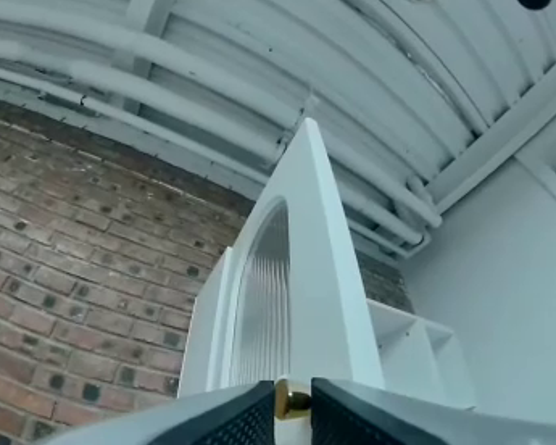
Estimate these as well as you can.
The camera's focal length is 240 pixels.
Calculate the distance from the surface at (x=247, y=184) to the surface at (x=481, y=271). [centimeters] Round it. They're about 136 cm apart.
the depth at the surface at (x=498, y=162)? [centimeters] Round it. Roughly 115 cm from the viewpoint.
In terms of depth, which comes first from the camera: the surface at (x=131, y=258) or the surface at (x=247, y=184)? Pretty sure it's the surface at (x=131, y=258).
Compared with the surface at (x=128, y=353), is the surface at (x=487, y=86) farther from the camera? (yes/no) yes
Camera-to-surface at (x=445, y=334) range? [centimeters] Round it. Around 80 cm.
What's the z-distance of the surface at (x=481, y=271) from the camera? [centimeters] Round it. It's roughly 108 cm from the lens.
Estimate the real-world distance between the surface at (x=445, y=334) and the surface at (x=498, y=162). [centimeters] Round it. 112 cm or so.
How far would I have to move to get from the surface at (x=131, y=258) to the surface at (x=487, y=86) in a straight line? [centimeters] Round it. Somewhere around 192 cm.
